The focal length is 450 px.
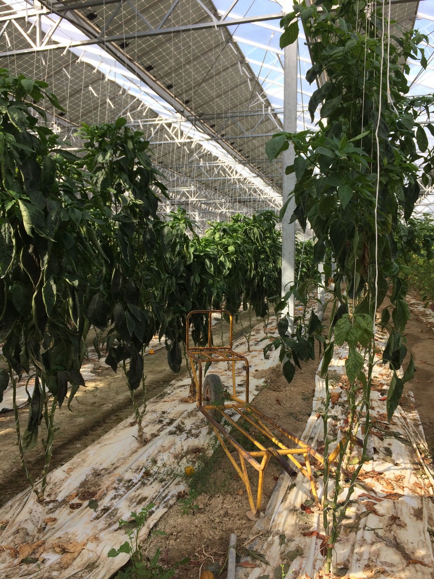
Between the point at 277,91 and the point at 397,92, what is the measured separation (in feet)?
29.3

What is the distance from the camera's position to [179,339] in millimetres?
4270

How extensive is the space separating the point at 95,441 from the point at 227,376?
7.22 ft

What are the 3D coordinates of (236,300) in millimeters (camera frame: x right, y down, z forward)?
(256, 144, 6020)

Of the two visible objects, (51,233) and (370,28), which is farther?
(370,28)

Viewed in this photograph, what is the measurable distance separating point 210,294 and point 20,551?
2.92 meters

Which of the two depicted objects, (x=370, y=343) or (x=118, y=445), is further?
(x=118, y=445)

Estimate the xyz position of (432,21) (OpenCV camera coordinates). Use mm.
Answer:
(3291, -4090, 6949)

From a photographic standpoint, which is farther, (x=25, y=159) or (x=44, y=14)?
(x=44, y=14)

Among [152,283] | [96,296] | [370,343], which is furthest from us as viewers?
[152,283]

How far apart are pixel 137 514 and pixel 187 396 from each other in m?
2.15

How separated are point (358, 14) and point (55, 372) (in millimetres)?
2477

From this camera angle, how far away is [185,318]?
4.31 metres

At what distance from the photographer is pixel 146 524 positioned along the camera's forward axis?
2580 mm

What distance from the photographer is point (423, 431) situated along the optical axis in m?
3.93

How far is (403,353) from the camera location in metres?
2.14

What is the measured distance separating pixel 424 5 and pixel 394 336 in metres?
6.87

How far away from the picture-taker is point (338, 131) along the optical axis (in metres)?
2.30

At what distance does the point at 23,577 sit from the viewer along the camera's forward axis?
2.16 meters

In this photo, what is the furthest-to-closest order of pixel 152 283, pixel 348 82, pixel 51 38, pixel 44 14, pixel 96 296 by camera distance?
pixel 51 38 → pixel 44 14 → pixel 152 283 → pixel 96 296 → pixel 348 82

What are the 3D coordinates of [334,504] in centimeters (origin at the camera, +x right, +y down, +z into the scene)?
(54, 98, 208)

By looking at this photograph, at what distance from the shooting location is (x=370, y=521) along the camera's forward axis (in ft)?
8.30

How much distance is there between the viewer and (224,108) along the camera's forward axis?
36.3 feet
